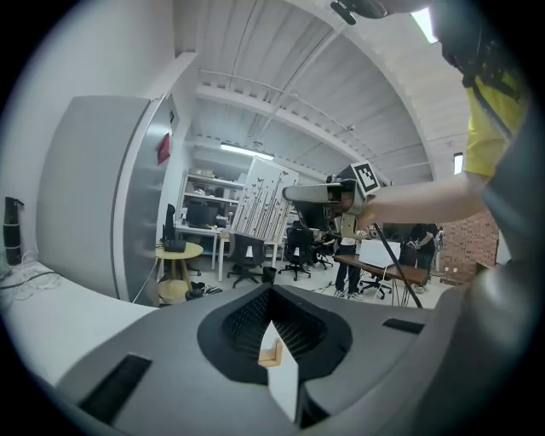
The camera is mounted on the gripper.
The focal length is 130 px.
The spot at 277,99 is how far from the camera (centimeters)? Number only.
152.9

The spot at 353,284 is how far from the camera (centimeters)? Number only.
175.3

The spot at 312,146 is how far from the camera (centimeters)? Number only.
263.2

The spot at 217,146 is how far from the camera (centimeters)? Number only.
273.2

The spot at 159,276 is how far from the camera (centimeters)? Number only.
126.5

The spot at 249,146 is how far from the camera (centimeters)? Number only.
297.6

